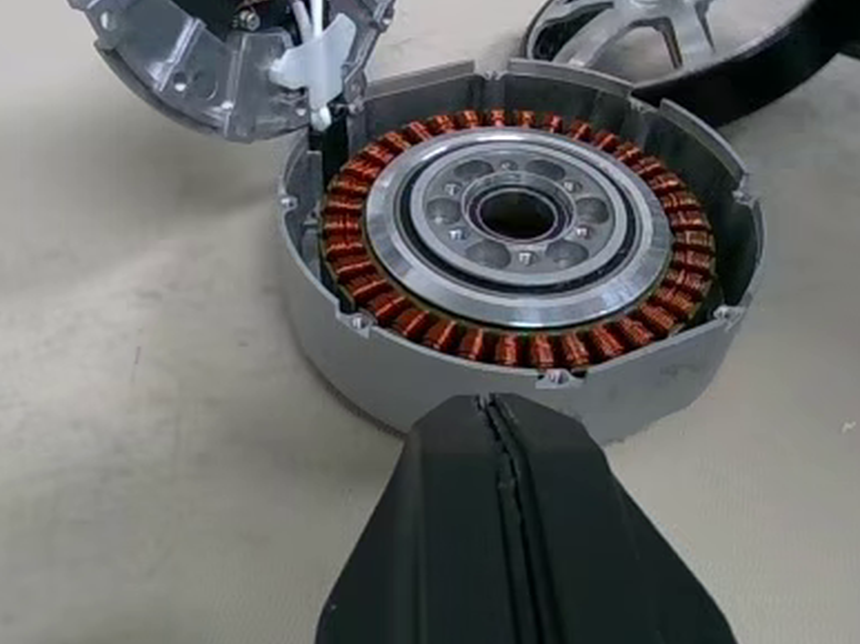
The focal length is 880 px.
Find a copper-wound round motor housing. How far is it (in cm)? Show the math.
Position in the image: (532, 234)
Edge pixels: (285, 236), (757, 262)
Apparent size = √((757 − 285)² + (262 − 236)²) = 473 px
True size ≈ 9.0 cm
Distance from the camera = focal length × true size ÷ apparent size = 880 × 9.0 ÷ 473 = 16.7 cm
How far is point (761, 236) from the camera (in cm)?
16.6
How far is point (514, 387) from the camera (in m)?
0.14
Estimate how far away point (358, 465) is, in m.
0.16
